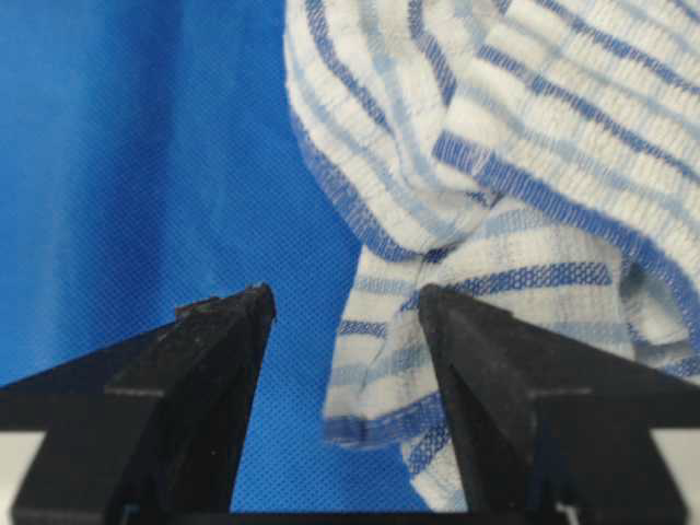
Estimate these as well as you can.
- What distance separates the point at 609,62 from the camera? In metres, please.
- 0.165 metres
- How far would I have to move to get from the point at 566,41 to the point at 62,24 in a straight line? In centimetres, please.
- 14.2 centimetres
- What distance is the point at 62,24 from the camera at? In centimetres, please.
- 20.7 centimetres
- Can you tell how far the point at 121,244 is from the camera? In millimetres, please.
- 196 millimetres
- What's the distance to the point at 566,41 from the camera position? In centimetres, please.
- 16.6 centimetres
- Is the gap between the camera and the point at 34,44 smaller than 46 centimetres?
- Yes
